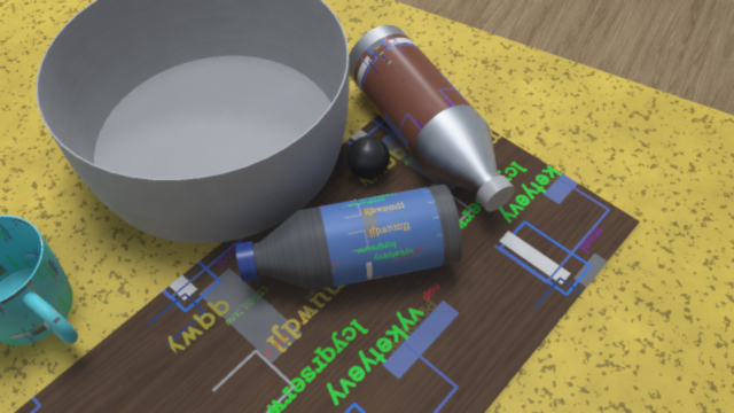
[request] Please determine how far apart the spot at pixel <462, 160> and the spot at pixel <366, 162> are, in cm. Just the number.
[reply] 9
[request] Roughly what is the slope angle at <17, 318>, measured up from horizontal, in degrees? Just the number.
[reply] 87
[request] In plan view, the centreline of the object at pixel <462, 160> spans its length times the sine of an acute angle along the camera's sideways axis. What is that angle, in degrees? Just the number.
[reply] 29
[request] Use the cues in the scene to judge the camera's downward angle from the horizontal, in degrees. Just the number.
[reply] 55
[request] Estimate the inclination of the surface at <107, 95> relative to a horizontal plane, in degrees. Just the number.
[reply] 78
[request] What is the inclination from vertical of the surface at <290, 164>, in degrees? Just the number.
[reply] 1
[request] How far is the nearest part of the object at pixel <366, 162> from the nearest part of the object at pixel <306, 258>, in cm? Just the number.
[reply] 4
